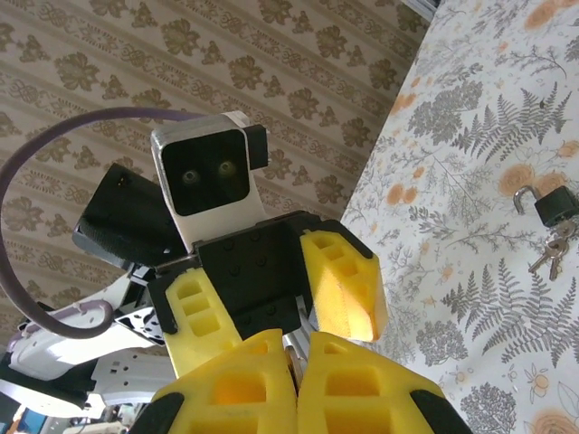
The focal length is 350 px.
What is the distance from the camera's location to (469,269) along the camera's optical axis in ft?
1.333

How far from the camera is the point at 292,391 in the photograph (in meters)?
0.064

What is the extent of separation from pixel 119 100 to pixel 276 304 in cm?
61.6

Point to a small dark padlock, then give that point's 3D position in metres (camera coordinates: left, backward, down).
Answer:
[555, 206], at (-0.249, -0.331, -0.010)

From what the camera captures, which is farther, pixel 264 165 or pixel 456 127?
pixel 456 127

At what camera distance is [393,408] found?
58 mm

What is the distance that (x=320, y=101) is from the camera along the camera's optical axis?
0.764m

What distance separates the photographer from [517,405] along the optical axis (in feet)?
1.012

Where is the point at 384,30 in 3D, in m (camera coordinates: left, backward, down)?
(-0.202, -0.770, -0.410)

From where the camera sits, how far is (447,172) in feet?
1.650

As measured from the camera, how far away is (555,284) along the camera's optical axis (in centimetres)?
31.8

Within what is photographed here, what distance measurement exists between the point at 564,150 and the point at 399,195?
0.828 ft

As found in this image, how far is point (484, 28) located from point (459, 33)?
0.206 ft

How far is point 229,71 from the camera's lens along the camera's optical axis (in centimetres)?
70.3

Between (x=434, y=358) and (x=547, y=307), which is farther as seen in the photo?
(x=434, y=358)

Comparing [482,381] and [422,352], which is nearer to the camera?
[482,381]

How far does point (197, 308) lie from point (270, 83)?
26.03 inches

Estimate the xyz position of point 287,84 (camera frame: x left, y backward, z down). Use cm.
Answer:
(1.0, -73.8, -27.7)
